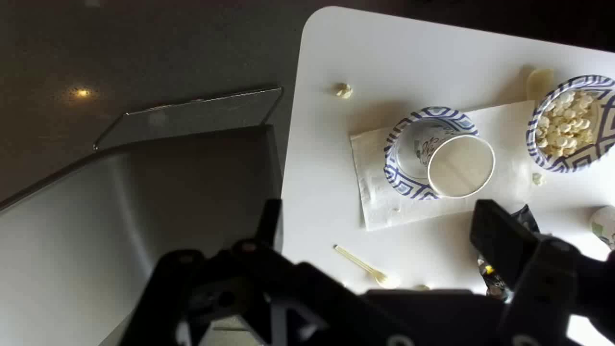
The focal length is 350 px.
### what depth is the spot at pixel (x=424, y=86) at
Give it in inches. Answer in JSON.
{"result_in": 20.9}

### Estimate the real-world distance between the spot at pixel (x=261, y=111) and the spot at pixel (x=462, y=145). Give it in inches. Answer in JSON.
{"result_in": 35.9}

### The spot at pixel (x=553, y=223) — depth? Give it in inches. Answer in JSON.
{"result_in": 24.7}

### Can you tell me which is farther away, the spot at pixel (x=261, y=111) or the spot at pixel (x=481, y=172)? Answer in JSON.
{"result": "spot at pixel (x=261, y=111)"}

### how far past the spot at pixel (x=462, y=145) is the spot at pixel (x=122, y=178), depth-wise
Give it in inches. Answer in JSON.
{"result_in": 16.0}

